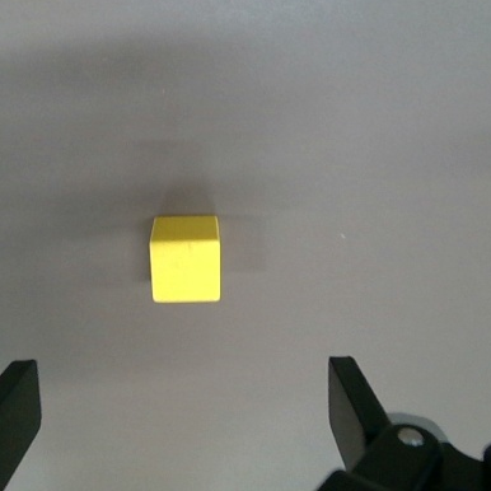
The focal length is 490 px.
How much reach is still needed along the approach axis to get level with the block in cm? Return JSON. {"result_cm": 18.3}
